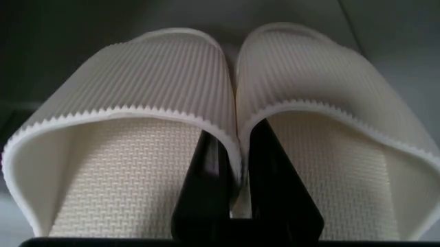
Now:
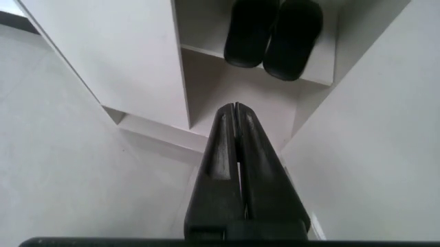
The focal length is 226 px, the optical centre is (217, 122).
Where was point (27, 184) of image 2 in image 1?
out of view
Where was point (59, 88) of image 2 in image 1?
out of view
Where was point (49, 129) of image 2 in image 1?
out of view
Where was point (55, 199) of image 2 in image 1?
out of view
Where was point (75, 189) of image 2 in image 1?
out of view
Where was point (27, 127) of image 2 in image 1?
out of view
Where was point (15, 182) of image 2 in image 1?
out of view
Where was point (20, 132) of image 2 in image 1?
out of view
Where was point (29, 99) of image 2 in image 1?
out of view
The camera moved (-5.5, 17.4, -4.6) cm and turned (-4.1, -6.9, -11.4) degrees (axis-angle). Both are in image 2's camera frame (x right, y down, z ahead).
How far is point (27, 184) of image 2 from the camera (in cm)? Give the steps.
Match in image 1: out of view, so can't triangulate
Estimated depth ≈ 63.6 cm
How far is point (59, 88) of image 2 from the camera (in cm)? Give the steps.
Match in image 1: out of view, so can't triangulate
Estimated depth ≈ 77.9 cm
